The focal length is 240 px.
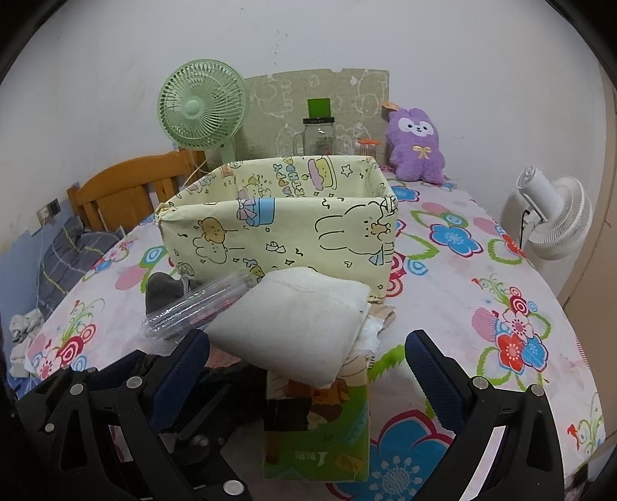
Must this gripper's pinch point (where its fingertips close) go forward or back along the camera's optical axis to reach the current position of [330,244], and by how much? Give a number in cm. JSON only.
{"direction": "forward", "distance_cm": 3.9}

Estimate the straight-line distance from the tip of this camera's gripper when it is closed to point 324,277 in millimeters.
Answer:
34

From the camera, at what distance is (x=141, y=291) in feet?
0.779

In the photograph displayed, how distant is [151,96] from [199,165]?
343mm

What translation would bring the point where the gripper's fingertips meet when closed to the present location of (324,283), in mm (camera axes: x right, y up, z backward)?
(9, 25, -10)

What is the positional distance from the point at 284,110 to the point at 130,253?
0.520 m

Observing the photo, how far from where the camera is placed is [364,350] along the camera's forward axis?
138 millimetres

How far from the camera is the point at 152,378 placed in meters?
0.065

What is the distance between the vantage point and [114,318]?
0.201 meters

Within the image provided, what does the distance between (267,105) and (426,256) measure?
1.889 ft

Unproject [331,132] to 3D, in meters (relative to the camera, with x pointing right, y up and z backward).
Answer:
(0.054, 0.287, -0.461)

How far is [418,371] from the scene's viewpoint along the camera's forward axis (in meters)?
0.092

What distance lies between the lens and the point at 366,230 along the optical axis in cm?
15.7

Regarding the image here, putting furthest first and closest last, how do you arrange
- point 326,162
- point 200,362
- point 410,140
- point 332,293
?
1. point 410,140
2. point 326,162
3. point 332,293
4. point 200,362

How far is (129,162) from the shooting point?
2.096 feet

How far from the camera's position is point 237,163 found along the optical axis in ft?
0.929

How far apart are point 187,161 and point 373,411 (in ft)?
2.507

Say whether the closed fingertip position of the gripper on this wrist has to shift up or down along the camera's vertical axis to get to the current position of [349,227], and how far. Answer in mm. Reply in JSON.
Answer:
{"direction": "up", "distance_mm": 61}

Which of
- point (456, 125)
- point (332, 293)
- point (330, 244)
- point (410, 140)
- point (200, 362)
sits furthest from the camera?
point (456, 125)

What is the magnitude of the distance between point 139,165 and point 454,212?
946mm

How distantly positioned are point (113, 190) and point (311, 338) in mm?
1072

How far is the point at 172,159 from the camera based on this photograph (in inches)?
24.51

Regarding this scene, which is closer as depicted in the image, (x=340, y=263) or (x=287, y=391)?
(x=287, y=391)

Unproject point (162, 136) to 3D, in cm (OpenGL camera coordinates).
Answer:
(-48.4, 43.0, -60.4)

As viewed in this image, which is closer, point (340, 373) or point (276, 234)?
point (340, 373)

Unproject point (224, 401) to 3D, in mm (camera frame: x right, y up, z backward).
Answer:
(-42, -70, -101)

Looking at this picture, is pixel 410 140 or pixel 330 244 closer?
pixel 330 244
